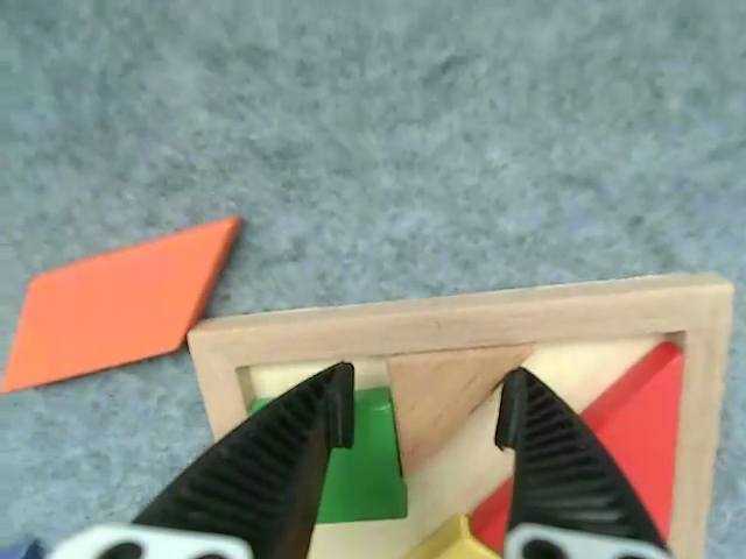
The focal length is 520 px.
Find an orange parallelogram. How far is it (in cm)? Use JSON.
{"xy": [118, 305], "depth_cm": 12.1}
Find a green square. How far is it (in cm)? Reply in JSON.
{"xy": [364, 472], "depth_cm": 12.9}
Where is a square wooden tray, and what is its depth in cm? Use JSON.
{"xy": [466, 318], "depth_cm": 11.8}
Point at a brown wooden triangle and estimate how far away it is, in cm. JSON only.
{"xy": [449, 390], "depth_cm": 12.5}
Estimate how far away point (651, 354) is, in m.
0.122
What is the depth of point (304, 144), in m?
0.114
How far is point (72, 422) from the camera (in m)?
0.142
